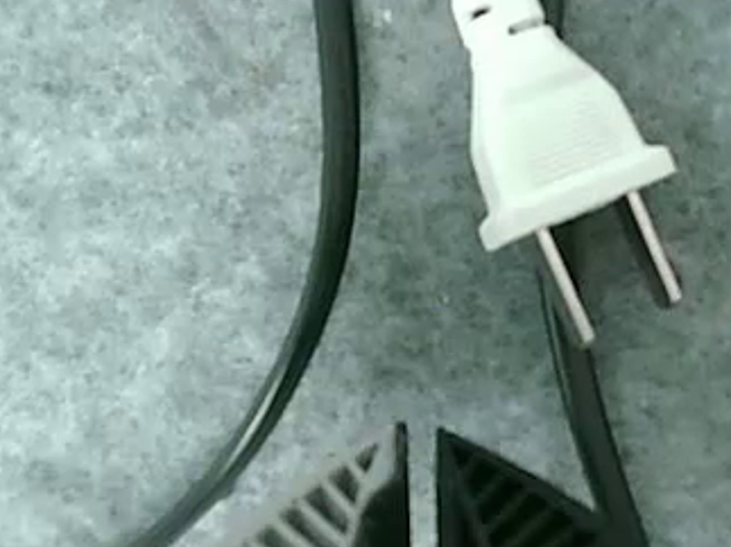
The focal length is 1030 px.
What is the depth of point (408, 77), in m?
0.118
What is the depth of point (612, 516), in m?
0.119
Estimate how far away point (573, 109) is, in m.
0.104
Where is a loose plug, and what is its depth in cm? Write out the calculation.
Position in the image: (551, 150)
Edges: (470, 142), (630, 115)
Size in the image = √((630 - 470)² + (142 - 115)²) = 162 px
Physical size ≈ 1.7 cm
Distance from the camera = focal length · physical size / size in the image = 1030 · 1.7 / 162 = 10.8 cm
